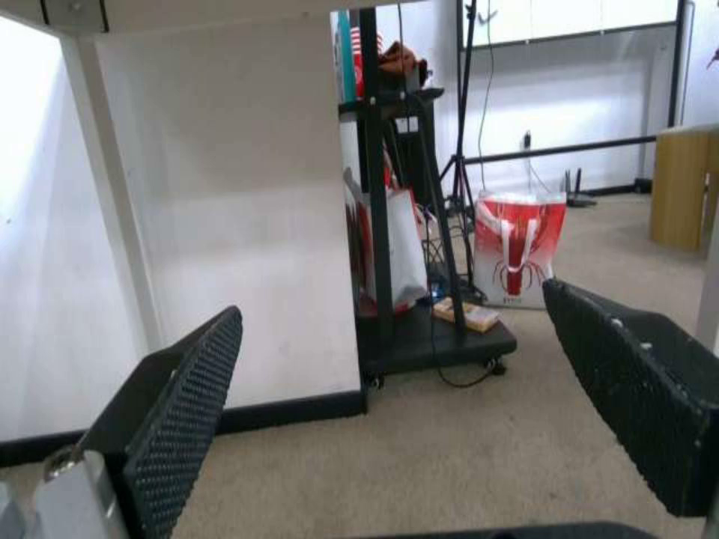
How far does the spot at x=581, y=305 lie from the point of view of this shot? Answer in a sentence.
It's 0.101 metres away.
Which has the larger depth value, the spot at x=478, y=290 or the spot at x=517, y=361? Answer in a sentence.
The farther one is the spot at x=478, y=290.
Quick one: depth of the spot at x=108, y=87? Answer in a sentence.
That's 0.727 metres.
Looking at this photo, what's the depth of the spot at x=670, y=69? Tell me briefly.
Depth: 2.605 metres.
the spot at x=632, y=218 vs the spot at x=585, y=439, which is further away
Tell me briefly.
Looks like the spot at x=632, y=218.
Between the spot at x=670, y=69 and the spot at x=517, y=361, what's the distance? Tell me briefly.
Roughly 2.703 metres.
